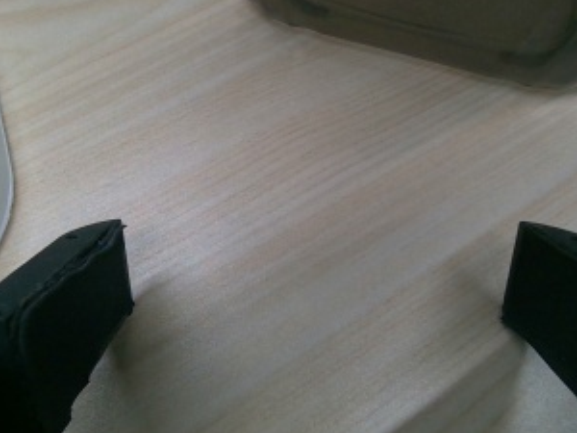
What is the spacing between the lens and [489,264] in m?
0.11

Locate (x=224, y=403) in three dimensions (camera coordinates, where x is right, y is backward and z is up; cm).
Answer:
(-1.5, -9.3, -4.2)

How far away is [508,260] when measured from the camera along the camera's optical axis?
111 mm

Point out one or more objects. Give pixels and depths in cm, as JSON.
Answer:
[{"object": "bench", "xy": [287, 162], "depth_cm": 12.1}]

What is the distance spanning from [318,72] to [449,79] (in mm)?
43

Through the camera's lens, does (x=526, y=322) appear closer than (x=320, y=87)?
Yes

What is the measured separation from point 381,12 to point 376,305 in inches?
4.09

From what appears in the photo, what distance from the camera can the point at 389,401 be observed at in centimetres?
9.4

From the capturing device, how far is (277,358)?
98 mm

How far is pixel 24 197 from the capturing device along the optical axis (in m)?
0.11

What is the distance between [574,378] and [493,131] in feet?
0.25

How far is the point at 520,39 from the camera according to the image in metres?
0.14

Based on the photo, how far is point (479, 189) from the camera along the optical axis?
0.12 meters

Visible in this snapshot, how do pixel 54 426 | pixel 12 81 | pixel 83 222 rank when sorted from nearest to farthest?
pixel 54 426
pixel 83 222
pixel 12 81

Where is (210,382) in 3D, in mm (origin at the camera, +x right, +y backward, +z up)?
(-18, -95, -38)

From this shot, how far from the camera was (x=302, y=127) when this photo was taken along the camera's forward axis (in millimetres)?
127

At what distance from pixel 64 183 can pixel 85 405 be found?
60 millimetres

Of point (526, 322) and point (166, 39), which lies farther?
point (166, 39)
